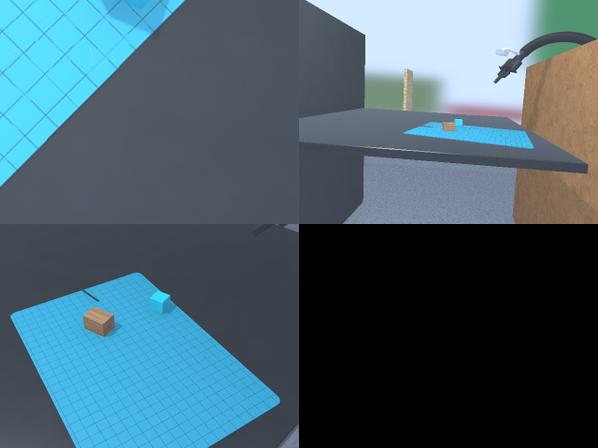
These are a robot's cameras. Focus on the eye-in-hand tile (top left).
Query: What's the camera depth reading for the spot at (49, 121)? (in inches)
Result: 13.9
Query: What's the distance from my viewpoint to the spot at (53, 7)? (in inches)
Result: 14.4
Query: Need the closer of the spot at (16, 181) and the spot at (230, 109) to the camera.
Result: spot at (16, 181)
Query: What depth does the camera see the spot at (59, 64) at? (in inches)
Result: 14.2
